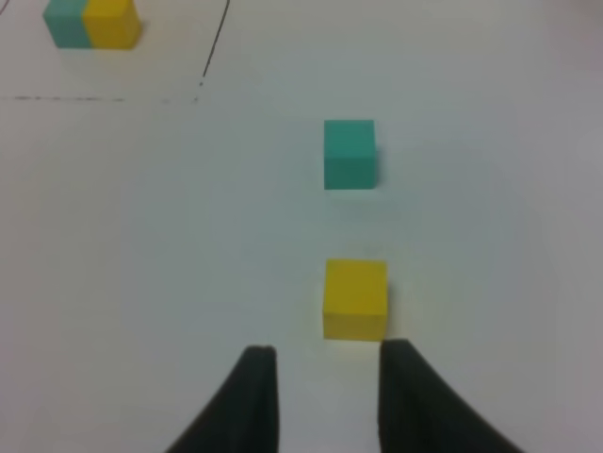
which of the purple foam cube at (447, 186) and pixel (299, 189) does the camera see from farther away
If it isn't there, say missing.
missing
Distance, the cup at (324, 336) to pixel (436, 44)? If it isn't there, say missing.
missing
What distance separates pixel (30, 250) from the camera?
The camera is 41.0 cm from pixel (30, 250).
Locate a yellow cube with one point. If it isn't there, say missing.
(355, 298)
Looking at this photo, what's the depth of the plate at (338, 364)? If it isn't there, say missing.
missing
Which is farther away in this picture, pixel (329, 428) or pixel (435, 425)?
Pixel (329, 428).
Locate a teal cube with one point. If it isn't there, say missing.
(349, 154)
